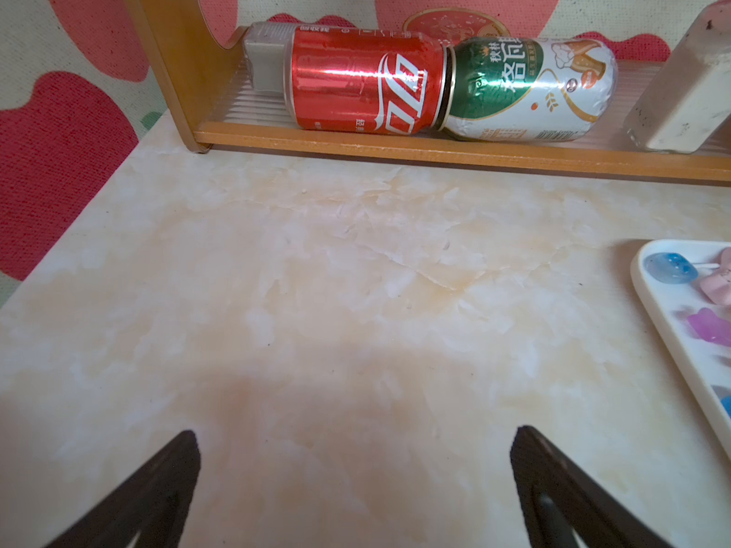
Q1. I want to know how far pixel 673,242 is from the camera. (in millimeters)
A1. Approximately 214 mm.

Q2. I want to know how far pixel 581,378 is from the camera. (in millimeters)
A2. Approximately 170 mm.

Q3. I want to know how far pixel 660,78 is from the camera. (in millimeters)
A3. Approximately 242 mm.

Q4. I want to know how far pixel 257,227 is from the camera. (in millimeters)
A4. Approximately 219 mm.

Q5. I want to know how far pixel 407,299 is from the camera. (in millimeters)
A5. Approximately 192 mm.

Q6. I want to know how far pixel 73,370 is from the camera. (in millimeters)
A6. Approximately 155 mm.

